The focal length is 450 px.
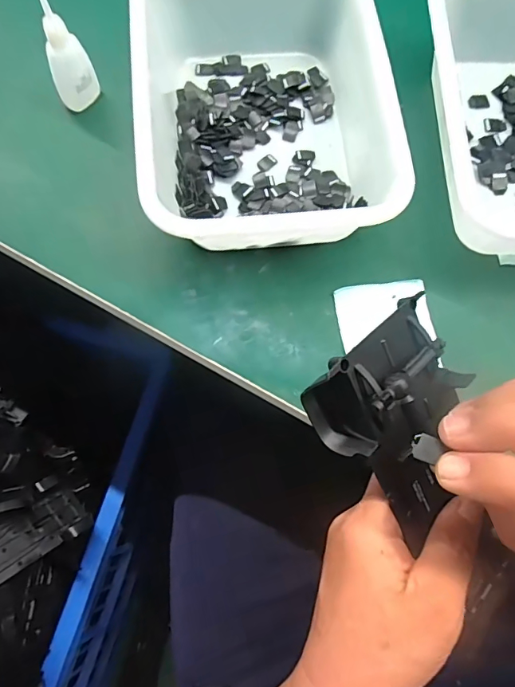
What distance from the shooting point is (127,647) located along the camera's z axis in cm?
86.1

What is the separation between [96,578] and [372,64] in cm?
62.3

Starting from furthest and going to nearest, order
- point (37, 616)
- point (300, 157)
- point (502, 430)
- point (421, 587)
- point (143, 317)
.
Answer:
point (37, 616) → point (300, 157) → point (143, 317) → point (421, 587) → point (502, 430)

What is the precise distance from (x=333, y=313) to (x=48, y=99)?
31.3 centimetres

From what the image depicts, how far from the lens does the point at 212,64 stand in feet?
1.393

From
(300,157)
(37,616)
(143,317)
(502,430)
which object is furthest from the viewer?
(37,616)

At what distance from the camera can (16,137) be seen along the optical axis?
1.316 ft

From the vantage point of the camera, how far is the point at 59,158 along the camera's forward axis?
1.303ft

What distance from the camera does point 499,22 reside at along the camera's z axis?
0.418m

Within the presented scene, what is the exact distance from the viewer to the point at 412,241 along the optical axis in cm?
36.3

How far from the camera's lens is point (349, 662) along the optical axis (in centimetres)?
17.4

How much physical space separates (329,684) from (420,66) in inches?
17.04

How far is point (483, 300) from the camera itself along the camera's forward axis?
35.8 cm

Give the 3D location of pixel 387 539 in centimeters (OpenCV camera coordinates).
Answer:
(5.8, 8.7, 19.0)

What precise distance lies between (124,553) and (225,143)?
25.18 inches

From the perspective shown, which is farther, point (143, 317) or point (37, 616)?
point (37, 616)

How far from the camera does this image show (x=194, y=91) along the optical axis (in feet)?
1.349

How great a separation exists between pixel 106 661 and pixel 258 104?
897 mm

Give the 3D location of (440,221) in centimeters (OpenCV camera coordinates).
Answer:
(14.5, -9.5, 35.9)

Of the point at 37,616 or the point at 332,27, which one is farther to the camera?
the point at 37,616

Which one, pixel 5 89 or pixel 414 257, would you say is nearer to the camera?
pixel 414 257

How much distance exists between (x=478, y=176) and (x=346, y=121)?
0.398 feet

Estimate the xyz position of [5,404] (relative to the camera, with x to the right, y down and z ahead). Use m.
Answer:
(-0.308, 0.077, 0.551)
